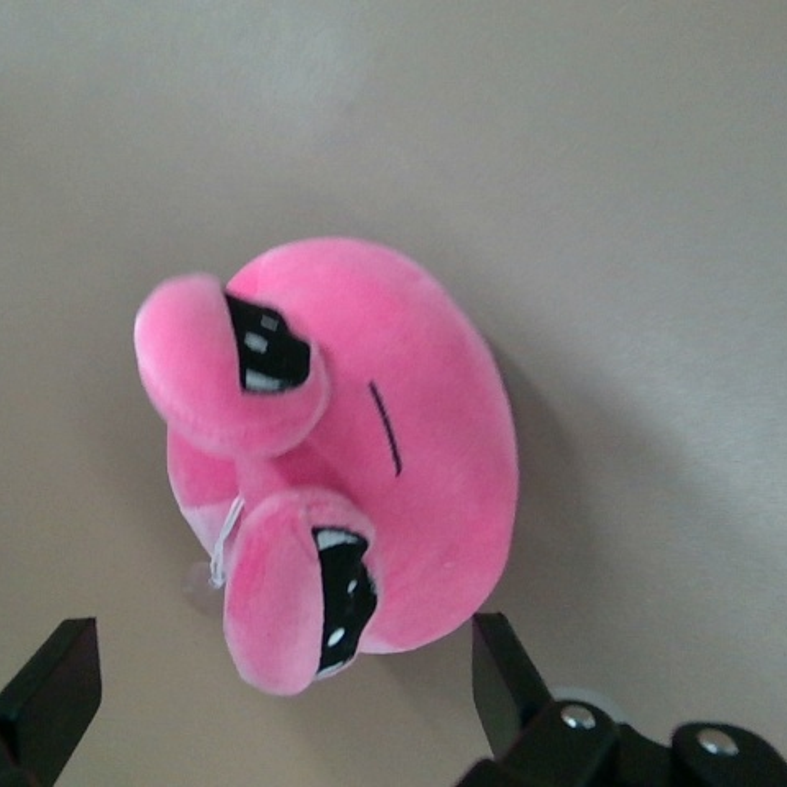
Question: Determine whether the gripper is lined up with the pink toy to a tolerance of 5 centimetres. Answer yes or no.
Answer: Yes

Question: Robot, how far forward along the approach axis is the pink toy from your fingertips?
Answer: Roughly 5 centimetres

